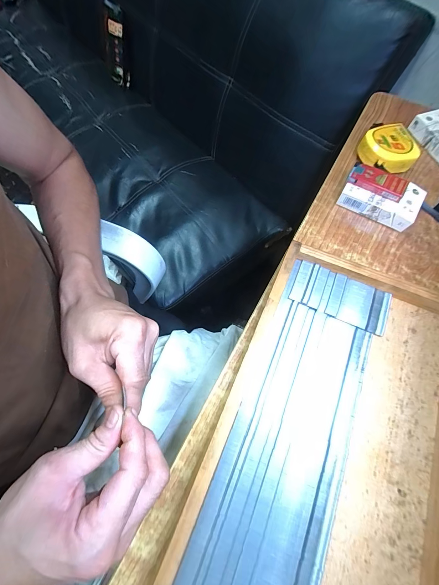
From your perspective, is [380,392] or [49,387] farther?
[49,387]

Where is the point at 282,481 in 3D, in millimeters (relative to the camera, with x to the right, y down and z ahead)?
(54, 162, 228)

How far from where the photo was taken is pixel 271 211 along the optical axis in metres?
0.81

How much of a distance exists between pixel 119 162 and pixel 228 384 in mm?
856

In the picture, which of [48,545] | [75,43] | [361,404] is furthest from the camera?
[75,43]

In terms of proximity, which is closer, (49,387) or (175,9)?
(49,387)

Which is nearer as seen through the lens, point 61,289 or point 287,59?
point 61,289

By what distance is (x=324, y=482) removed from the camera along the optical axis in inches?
9.06

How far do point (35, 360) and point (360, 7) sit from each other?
0.78m

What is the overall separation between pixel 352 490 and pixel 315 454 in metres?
0.04

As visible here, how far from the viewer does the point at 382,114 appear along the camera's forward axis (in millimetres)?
426

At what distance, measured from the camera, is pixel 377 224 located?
1.116ft

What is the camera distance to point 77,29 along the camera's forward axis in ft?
3.94

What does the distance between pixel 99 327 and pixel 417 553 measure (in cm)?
31.5

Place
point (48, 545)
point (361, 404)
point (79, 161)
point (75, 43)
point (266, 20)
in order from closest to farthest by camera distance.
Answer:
point (48, 545) → point (361, 404) → point (79, 161) → point (266, 20) → point (75, 43)

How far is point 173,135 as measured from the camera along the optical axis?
915 millimetres

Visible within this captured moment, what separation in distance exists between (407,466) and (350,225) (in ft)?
0.86

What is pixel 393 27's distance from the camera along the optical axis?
1.588ft

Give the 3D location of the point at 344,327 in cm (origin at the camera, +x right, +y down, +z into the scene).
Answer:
(13.3, 3.7, 28.3)

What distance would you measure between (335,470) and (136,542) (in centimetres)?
17.7

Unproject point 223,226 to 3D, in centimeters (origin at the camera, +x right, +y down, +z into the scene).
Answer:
(1.1, -18.9, 76.2)

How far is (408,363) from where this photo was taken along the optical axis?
0.27 metres

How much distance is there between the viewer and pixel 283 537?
0.701ft
